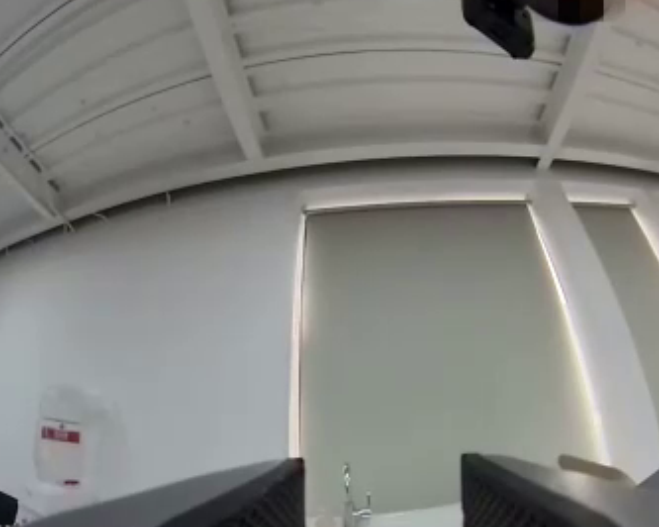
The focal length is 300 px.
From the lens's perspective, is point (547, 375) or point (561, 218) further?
point (561, 218)

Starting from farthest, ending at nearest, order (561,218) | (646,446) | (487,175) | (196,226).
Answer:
1. (196,226)
2. (487,175)
3. (561,218)
4. (646,446)

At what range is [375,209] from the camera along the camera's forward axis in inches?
77.67

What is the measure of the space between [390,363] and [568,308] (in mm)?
1088

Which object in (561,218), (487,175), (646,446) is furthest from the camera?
(487,175)

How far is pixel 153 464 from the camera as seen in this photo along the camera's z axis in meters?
1.135

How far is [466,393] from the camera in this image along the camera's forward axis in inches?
47.70

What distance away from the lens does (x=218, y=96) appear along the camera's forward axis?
5.707 feet

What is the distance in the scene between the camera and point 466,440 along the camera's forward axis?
108.6 cm

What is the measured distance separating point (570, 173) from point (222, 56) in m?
2.266

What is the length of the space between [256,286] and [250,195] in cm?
75.4

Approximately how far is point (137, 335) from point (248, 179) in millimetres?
1263

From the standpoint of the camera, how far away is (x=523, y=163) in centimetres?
178.9

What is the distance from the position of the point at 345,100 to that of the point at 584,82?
1399 millimetres

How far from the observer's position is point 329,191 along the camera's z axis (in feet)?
6.273

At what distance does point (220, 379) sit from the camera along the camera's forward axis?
132.8 cm

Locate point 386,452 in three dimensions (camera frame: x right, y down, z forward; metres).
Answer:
(0.235, 0.833, 1.127)

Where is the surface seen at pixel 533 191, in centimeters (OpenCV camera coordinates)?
(135.7, -54.4, 174.7)

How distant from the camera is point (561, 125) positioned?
57.92 inches

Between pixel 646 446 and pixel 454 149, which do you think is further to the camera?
pixel 454 149

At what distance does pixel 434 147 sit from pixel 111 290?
2.259 m

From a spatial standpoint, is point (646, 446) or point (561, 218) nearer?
point (646, 446)

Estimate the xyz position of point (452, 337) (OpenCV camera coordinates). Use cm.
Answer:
(61.9, 36.9, 138.4)
